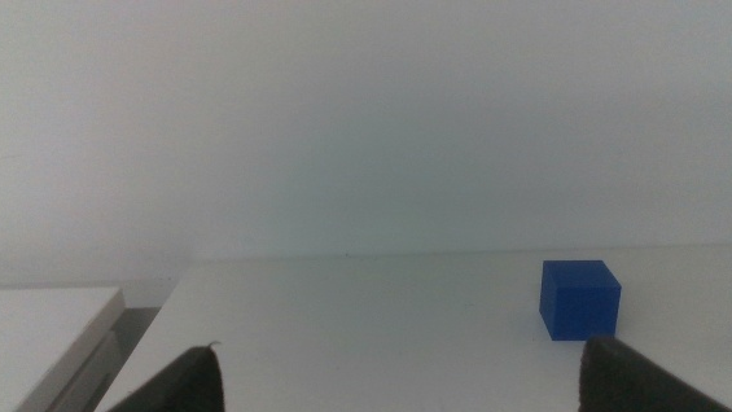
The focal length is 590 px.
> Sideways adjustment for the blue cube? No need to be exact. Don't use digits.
right: fifteen centimetres
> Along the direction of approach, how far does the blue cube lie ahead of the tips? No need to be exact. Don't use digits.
thirty-two centimetres
